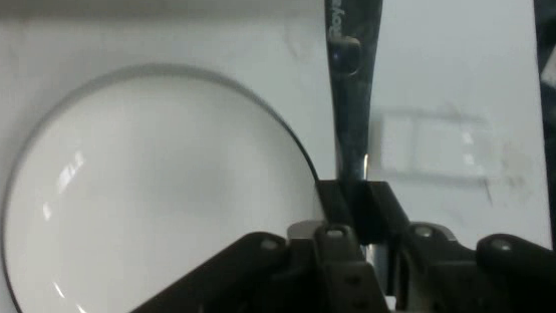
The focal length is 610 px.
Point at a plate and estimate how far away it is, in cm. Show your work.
Position in the image: (157, 166)
Edge pixels: (4, 263), (271, 112)
Size in the image = sqrt((271 - 4)^2 + (263 - 112)^2) = 307 px
Physical size: about 17.5 cm
Distance = focal length * physical size / size in the image = 610 * 17.5 / 307 = 34.8 cm
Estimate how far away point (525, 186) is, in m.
0.382
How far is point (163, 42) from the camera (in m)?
0.373
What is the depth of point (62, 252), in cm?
35.3
